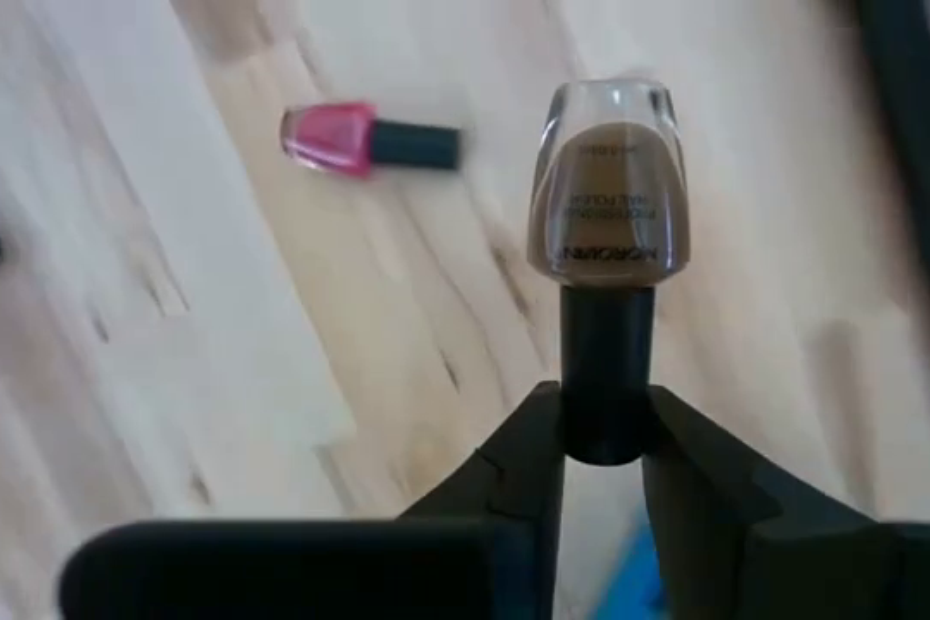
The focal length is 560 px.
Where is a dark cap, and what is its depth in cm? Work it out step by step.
Location: (405, 145)
Edge pixels: (368, 141), (458, 147)
Span in pixels = √((458 - 368)² + (147 - 141)²) = 90 px
Physical span ≈ 3.2 cm
Distance from the camera = focal length · physical span / span in pixels = 560 · 3.2 / 90 = 19.9 cm
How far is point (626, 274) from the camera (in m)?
0.088
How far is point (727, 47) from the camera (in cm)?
21.0
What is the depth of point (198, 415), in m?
0.230
